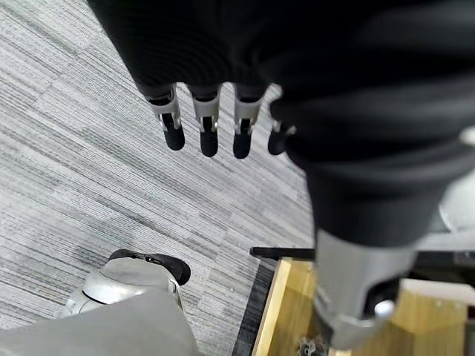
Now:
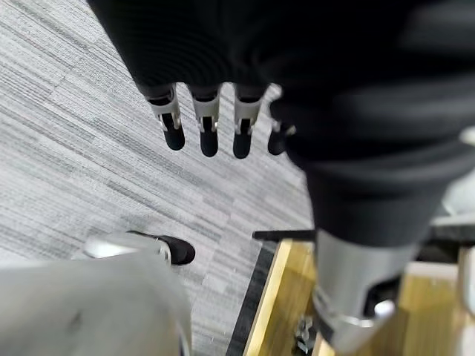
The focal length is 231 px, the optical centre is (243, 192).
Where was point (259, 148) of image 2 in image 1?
[256, 160]
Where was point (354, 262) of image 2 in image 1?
on the gripper
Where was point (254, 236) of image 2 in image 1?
[251, 253]
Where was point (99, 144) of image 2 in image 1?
[87, 156]
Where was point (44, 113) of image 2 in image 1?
[28, 121]
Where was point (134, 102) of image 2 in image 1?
[127, 112]
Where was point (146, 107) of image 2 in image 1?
[140, 116]
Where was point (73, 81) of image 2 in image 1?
[60, 89]
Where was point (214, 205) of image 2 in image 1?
[210, 220]
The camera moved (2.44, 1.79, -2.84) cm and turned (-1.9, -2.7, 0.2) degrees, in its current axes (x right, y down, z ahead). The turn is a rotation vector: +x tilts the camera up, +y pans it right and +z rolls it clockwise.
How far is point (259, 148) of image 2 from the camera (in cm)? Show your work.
In image 1: (256, 160)
Lens distortion: small
Without the rotation = (256, 160) rotated by (1.9, 2.7, -0.2) degrees = (267, 152)
Parallax in x = 267 - 259 = 8 px, too small to triangulate
Estimated depth: about 76.4 cm
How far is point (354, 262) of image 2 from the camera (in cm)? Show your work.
In image 1: it moves with the camera, so can't triangulate
Estimated depth: about 6.1 cm
